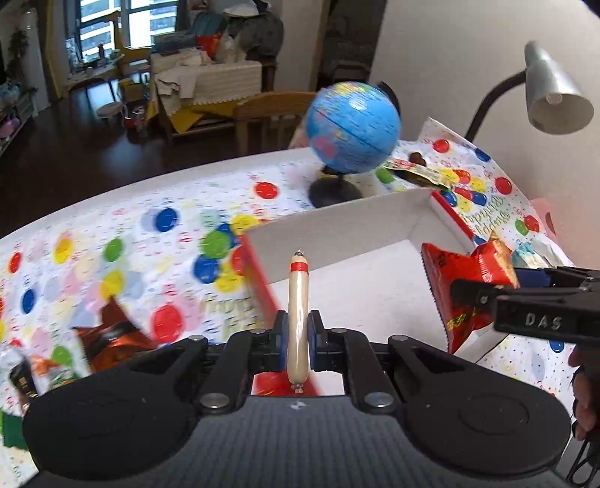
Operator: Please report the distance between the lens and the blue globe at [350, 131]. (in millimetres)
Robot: ~330 mm.
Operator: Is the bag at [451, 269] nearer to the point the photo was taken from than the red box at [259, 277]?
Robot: Yes.
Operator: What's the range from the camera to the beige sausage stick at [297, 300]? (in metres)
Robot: ~0.150 m.
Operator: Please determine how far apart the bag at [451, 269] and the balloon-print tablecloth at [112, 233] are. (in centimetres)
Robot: ~46.1 cm.
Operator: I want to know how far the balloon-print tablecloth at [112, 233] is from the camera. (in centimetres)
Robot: ~38.2 cm.
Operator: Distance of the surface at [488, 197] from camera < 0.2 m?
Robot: No.
